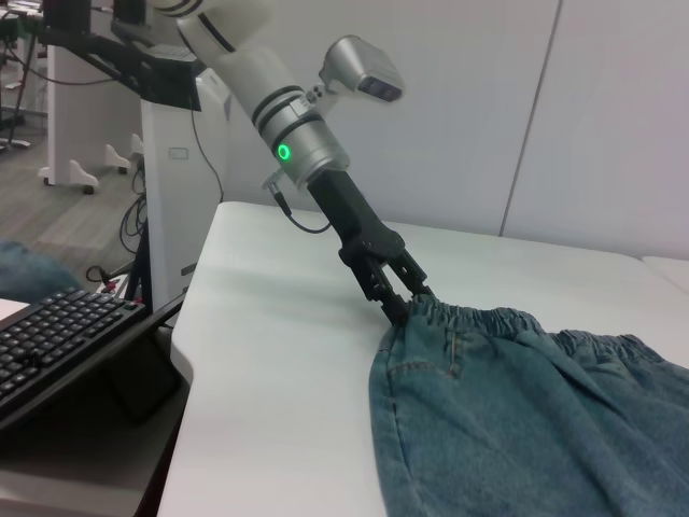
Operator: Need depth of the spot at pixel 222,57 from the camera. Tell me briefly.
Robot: I'd say 53.6 cm.
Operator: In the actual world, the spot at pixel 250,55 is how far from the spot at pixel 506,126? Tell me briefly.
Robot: My estimate is 42.5 cm.
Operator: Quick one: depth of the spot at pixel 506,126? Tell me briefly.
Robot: 85.1 cm from the camera.
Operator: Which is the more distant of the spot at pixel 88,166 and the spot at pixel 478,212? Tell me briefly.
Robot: Probably the spot at pixel 88,166.
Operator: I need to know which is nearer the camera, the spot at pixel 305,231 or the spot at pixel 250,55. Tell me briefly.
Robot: The spot at pixel 250,55 is nearer.
